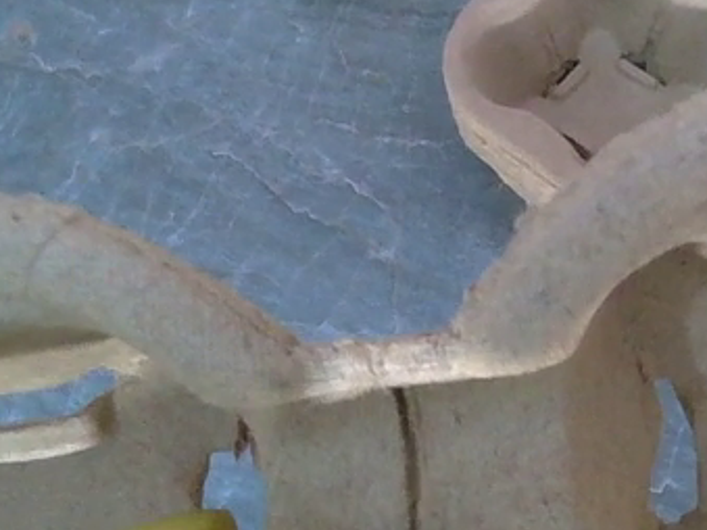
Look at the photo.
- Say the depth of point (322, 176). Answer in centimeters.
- 36.0 centimeters
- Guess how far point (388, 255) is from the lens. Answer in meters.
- 0.340 meters
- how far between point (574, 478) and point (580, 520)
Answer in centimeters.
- 0.4 centimeters
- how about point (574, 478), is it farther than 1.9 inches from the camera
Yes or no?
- yes
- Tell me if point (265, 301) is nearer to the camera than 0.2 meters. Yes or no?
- no
